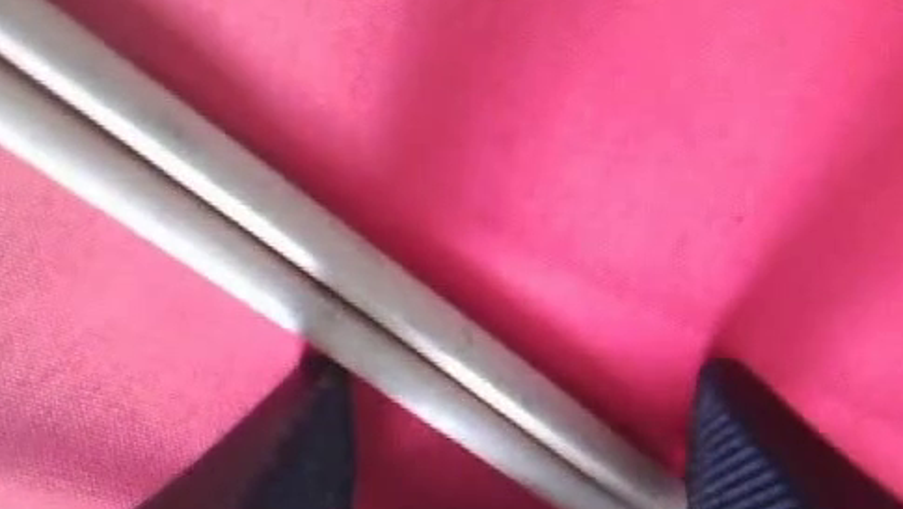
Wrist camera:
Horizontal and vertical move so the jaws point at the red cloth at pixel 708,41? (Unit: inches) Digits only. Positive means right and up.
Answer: [+0.7, +2.1]
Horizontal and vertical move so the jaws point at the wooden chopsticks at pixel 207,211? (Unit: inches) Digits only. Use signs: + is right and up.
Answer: [-1.4, +1.4]
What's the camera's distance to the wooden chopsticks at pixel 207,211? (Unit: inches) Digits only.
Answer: 3.9
